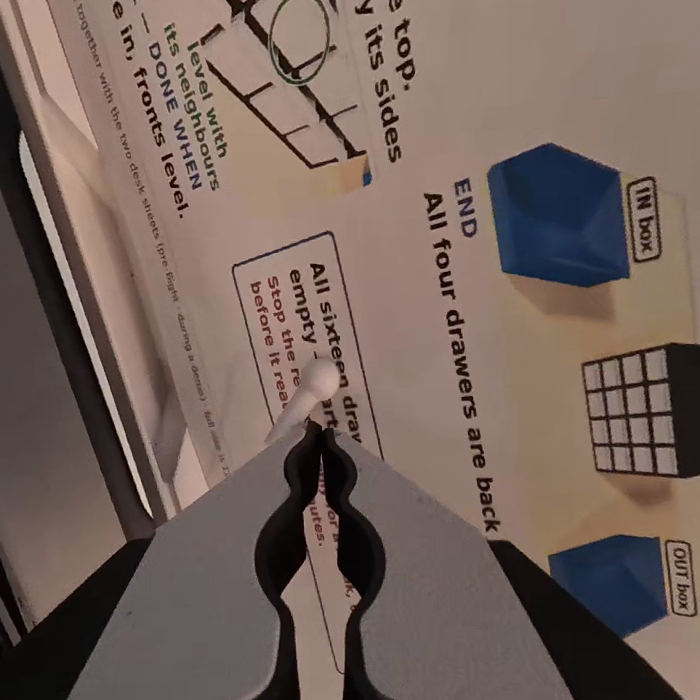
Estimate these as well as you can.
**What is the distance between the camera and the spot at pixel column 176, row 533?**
9 cm

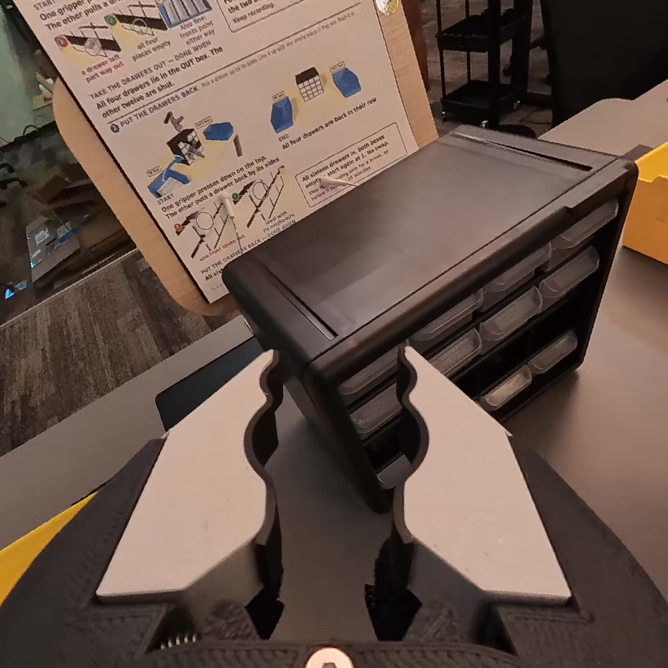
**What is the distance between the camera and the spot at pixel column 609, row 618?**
5 cm

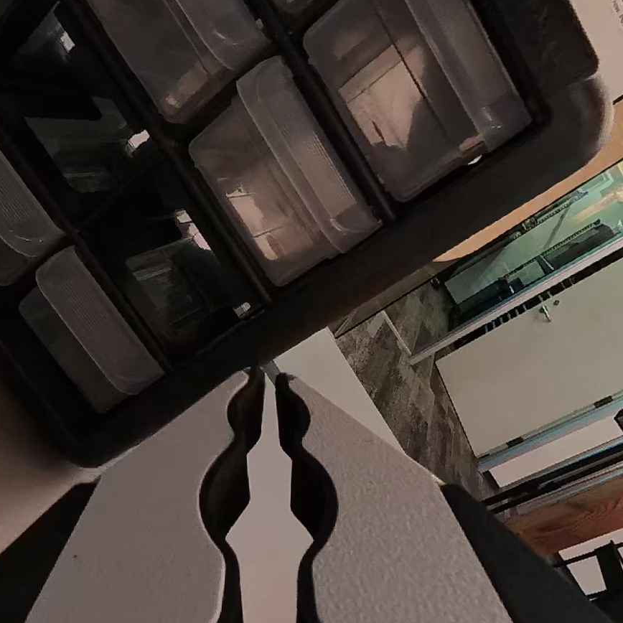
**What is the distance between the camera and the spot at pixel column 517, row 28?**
15 cm

